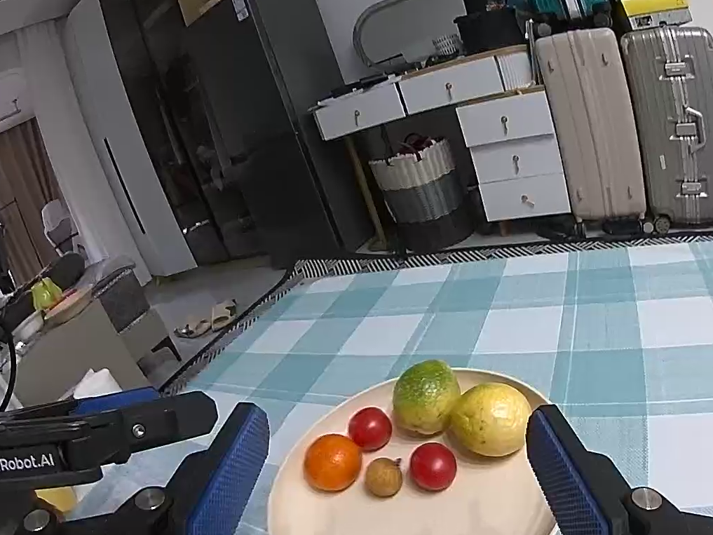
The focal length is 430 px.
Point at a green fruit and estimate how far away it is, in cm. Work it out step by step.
Pixel: (425, 390)
Edge pixels: (408, 429), (441, 361)
Span in the image = sqrt((441 - 408)^2 + (429 - 361)^2) = 76 px
Physical span ≈ 5.3 cm
Depth = focal length * physical span / span in the image = 430 * 5.3 / 76 = 30.0 cm
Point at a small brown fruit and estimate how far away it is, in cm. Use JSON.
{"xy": [383, 473], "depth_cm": 25.6}
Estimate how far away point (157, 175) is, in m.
2.481
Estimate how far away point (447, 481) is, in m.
0.248
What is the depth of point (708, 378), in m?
0.252
